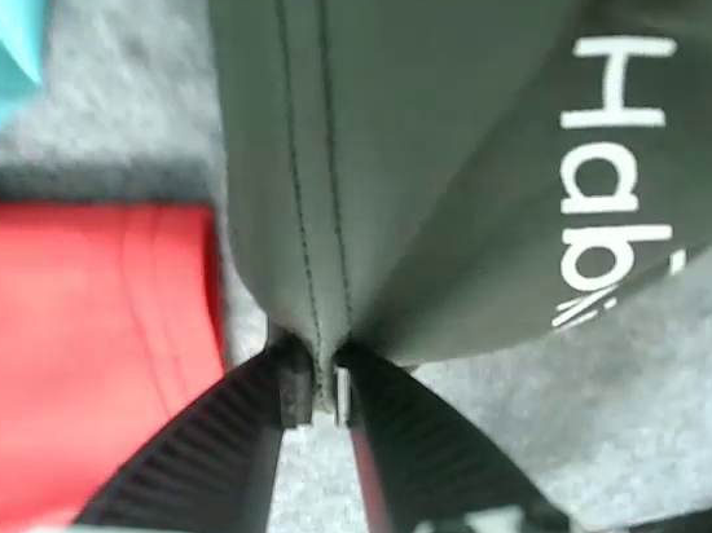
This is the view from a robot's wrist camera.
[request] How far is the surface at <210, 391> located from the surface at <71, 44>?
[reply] 2.7 inches
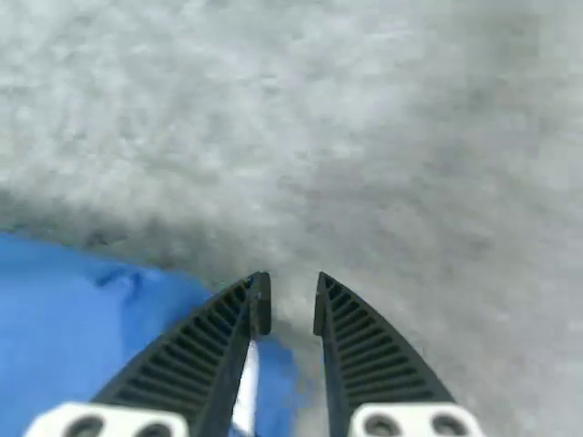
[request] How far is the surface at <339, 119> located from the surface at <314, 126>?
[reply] 0.4 inches
